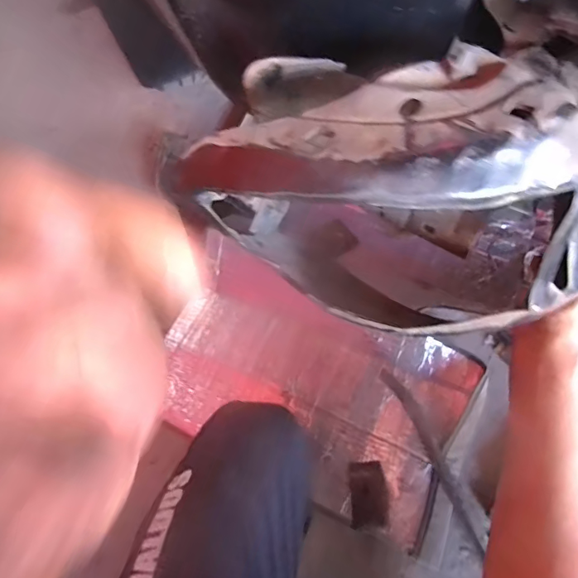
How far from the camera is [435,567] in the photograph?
2.403 ft

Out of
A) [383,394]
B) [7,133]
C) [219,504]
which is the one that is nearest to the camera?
[219,504]

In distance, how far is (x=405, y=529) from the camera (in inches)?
29.86

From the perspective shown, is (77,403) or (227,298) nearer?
(77,403)

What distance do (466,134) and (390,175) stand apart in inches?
1.52

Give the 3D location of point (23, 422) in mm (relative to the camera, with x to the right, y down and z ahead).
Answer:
(-76, 37, 154)

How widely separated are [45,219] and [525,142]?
0.180m

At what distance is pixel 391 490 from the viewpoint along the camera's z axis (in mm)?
786

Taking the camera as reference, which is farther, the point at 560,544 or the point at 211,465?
the point at 211,465

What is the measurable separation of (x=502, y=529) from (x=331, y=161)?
30.6 cm

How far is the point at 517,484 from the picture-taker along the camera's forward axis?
0.354 metres

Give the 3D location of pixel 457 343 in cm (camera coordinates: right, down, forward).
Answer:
(29.3, 9.0, 81.0)

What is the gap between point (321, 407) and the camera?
85.4 centimetres

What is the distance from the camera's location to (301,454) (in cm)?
57.8

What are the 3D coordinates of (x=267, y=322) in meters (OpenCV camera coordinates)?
(-0.035, 0.057, 0.918)

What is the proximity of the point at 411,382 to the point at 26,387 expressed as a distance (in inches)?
29.62

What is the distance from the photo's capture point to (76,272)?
16.0 centimetres

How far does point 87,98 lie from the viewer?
1198 millimetres

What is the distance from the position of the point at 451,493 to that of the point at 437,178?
2.313 feet

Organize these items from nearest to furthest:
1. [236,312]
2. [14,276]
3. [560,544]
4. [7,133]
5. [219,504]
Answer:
[14,276] < [560,544] < [219,504] < [236,312] < [7,133]

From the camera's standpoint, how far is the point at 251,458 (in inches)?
22.48

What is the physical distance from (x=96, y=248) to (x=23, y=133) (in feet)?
4.093
